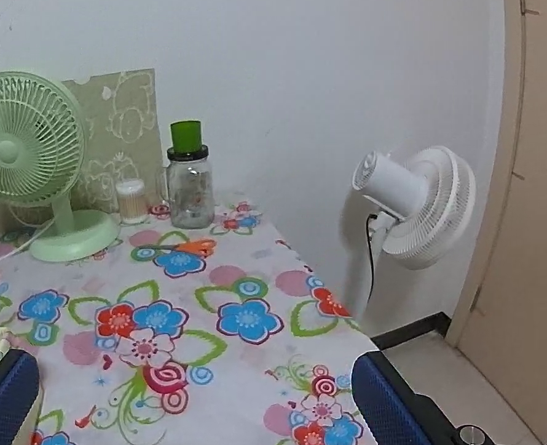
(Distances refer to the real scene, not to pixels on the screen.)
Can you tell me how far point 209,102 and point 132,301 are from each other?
44.1cm

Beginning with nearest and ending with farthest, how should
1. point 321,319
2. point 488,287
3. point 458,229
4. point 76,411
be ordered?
point 76,411, point 321,319, point 458,229, point 488,287

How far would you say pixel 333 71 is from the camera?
2.664 ft

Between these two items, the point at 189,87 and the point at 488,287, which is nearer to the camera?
the point at 189,87

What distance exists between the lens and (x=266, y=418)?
1.072 ft

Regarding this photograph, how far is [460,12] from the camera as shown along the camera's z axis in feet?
2.88

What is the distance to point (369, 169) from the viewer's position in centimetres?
78.8

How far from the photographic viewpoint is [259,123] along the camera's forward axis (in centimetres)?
79.6

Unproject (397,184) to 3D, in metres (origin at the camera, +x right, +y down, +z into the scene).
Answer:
(0.269, -0.082, 0.780)

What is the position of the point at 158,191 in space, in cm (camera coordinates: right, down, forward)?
(-23.9, -6.6, 76.8)

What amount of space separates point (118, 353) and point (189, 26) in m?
0.60

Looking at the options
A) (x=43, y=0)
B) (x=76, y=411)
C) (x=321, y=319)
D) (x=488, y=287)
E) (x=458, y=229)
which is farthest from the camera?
(x=488, y=287)

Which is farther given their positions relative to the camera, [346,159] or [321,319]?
[346,159]

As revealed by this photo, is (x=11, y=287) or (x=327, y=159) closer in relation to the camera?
(x=11, y=287)

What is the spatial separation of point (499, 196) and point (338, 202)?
627 millimetres

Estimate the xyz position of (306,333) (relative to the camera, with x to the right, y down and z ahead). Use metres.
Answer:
(0.042, 0.131, 0.439)

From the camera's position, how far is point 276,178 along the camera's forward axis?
0.87 m

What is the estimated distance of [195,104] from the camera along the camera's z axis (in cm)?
72.5

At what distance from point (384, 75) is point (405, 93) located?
0.288 feet

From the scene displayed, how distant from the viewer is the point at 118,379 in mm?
354

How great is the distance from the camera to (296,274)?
1.811 ft

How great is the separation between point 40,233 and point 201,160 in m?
0.32

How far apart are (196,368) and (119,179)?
48.2cm
